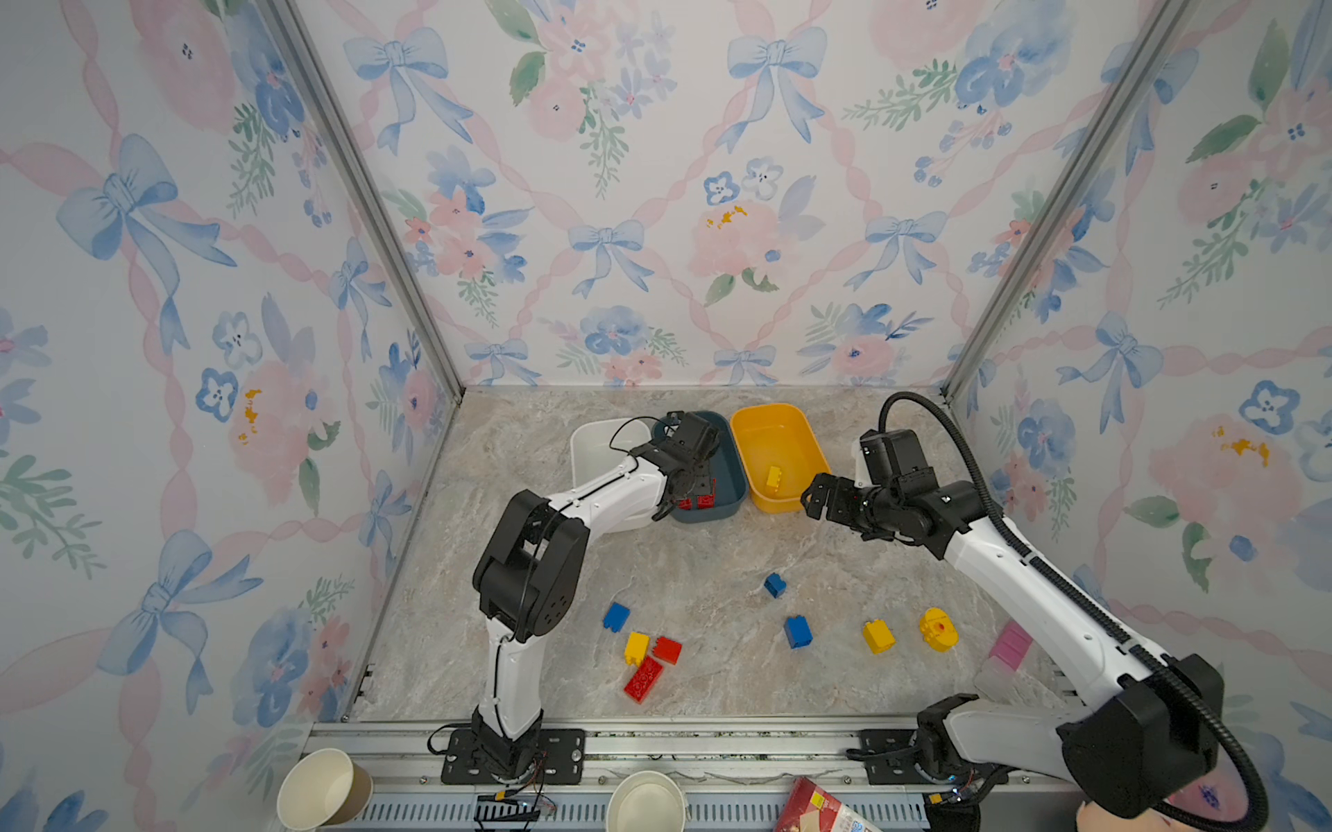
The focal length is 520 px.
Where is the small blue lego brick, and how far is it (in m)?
(773, 582), 0.898 m
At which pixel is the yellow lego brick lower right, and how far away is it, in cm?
(878, 634), 84.6 cm
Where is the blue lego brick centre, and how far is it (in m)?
(797, 631), 0.853 m
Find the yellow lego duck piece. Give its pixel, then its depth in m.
(934, 622), 0.853 m
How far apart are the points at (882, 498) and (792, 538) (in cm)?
34.9
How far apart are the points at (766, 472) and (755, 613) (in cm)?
28.1
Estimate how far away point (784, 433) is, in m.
1.13
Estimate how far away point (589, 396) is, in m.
1.22
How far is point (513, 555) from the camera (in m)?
0.53
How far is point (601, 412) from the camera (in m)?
1.19
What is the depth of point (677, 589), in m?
0.92
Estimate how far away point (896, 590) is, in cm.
92.1
